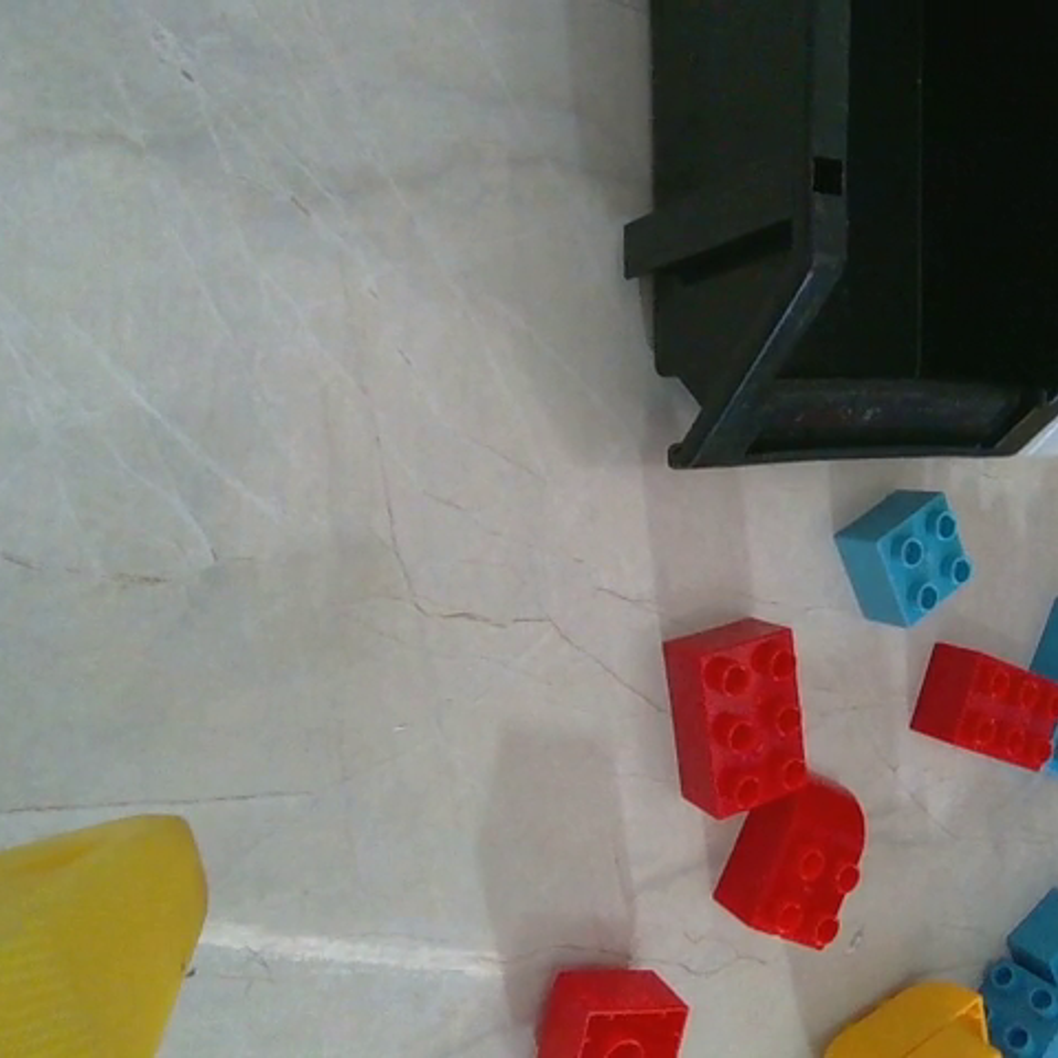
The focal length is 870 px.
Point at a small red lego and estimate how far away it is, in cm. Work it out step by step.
Location: (988, 706)
Opposite edges: (976, 750), (1005, 662)
Apparent span = sqrt((1005 - 976)^2 + (750 - 662)^2) = 93 px
Real span ≈ 3.0 cm
Depth = focal length * real span / apparent span = 870 * 3.0 / 93 = 28.1 cm
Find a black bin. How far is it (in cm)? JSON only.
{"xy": [907, 241], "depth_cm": 27.6}
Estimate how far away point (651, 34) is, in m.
0.23
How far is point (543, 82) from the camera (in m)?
0.22
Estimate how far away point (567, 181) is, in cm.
22.2
